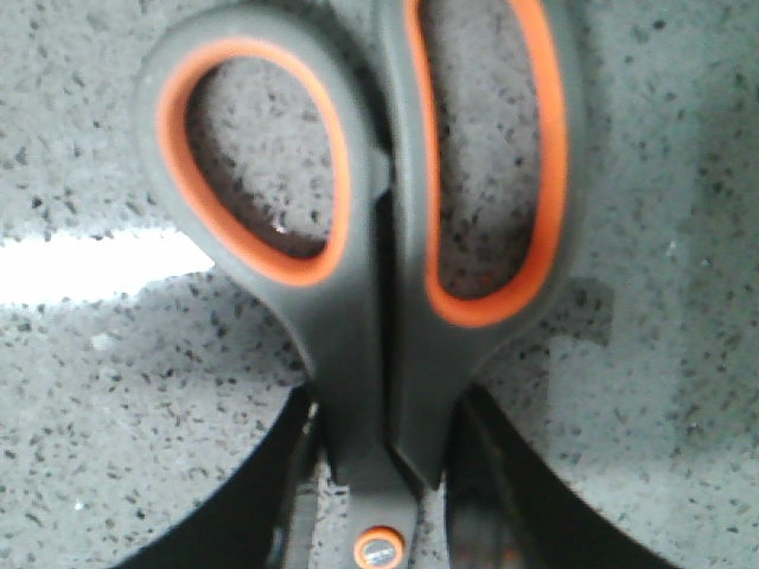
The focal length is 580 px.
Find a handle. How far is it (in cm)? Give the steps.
Pixel: (323, 295)
Endpoints: (228, 272), (384, 172)
Span in the image = sqrt((384 - 228)**2 + (272 - 172)**2) = 185 px
Physical span ~ 3.2 cm
Distance = focal length * physical span / span in the image = 580 * 3.2 / 185 = 10.0 cm
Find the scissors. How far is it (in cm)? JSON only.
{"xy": [391, 349], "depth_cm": 10.4}
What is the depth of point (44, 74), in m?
0.107
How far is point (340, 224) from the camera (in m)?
0.096
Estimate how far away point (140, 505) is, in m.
0.133
